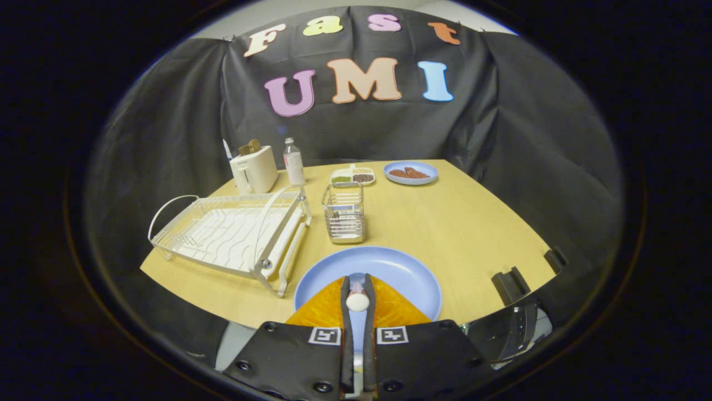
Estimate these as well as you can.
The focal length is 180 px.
(1) What depth does the camera see pixel column 495, row 149 at? Reply in plain English.
Solution: Pixel column 495, row 149 has a depth from the camera of 76.5 centimeters.
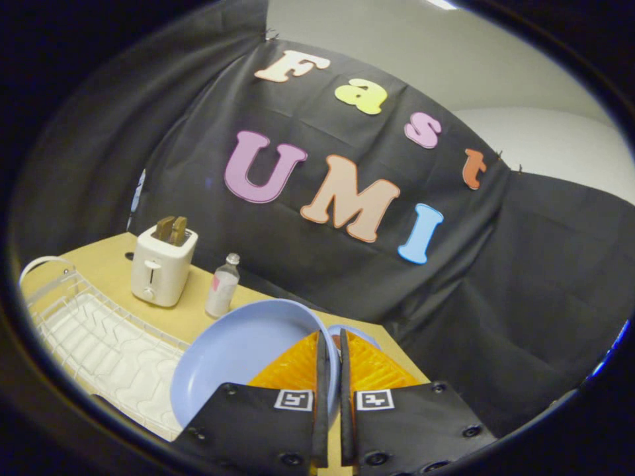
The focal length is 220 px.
(2) What depth does the camera see pixel column 352, row 124 at? Reply in plain English.
Solution: Pixel column 352, row 124 has a depth from the camera of 80.9 centimeters.
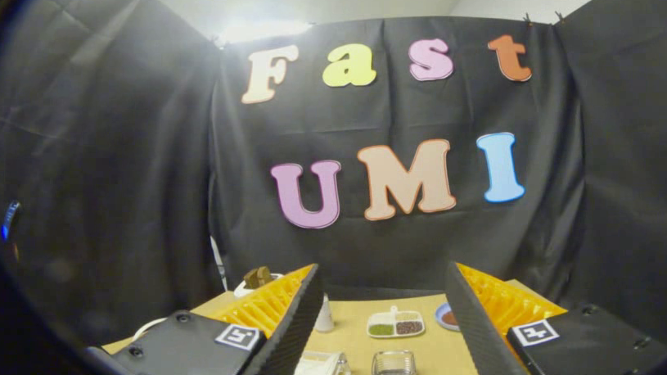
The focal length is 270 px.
(3) What depth does the camera see pixel column 387, row 152 at? Reply in plain English.
Solution: Pixel column 387, row 152 has a depth from the camera of 99.3 centimeters.
